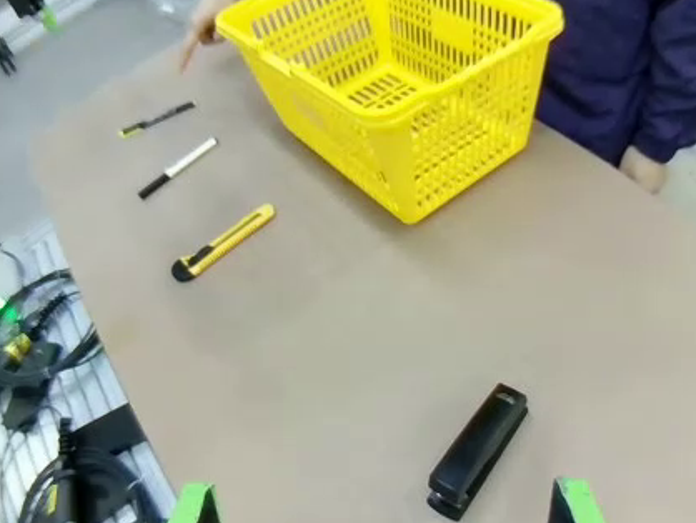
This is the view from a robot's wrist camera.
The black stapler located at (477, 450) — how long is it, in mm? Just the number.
120
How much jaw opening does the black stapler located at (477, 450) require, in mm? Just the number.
38
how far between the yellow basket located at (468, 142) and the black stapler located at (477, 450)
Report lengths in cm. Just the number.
31.8
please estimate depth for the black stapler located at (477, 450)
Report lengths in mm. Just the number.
469
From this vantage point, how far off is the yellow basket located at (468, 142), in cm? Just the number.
60.8
